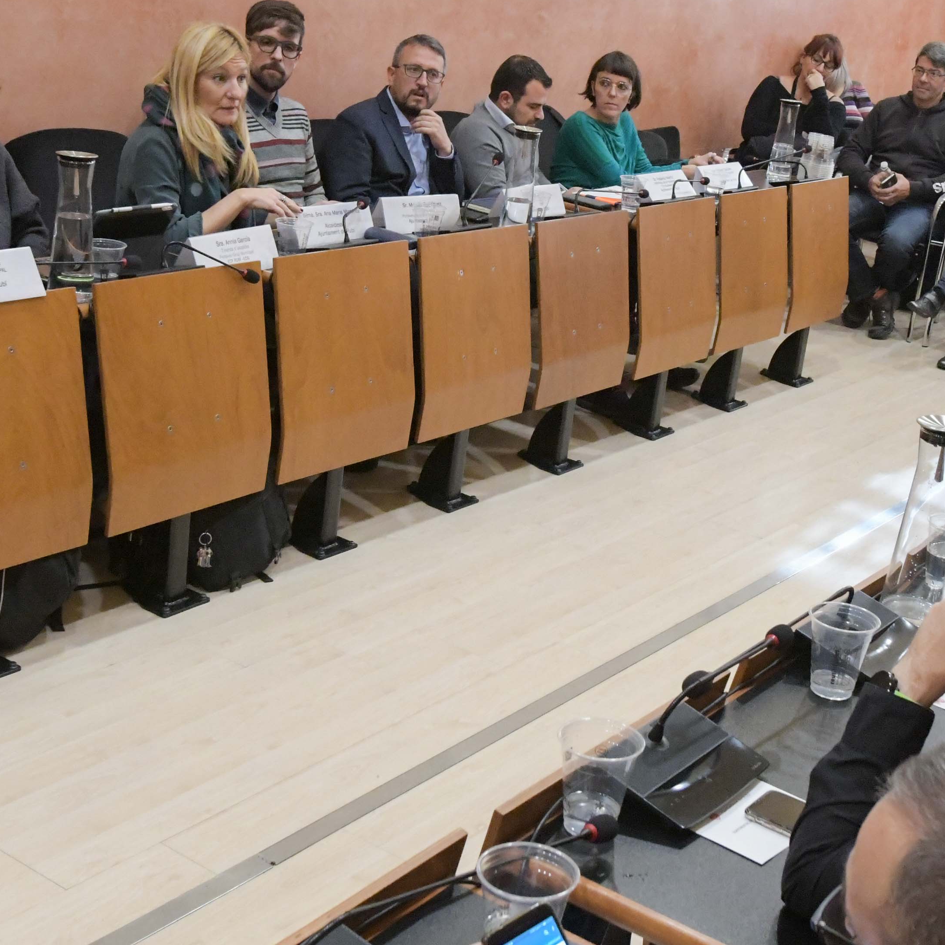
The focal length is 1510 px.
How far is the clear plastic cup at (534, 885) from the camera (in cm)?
146.6
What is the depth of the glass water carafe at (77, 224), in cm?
319.9
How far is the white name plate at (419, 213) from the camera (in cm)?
403.5
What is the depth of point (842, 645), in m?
2.08
